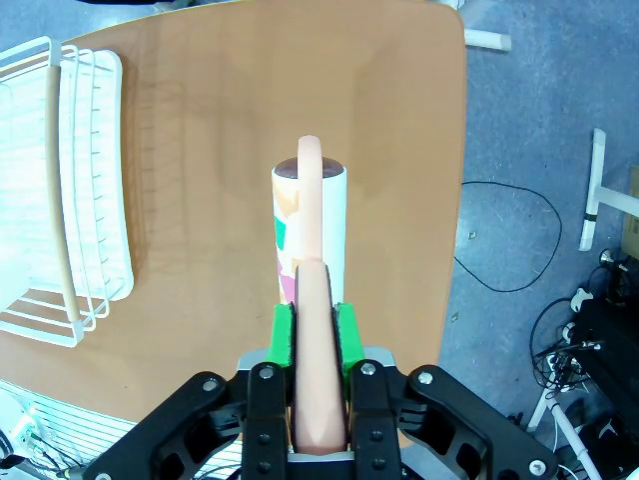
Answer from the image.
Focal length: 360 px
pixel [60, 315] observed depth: 465 millimeters
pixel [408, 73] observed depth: 343 millimeters
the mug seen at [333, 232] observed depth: 221 millimeters
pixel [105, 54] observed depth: 341 millimeters
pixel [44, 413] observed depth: 619 millimeters
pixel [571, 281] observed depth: 1195 millimeters
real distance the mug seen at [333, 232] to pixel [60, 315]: 500 millimeters
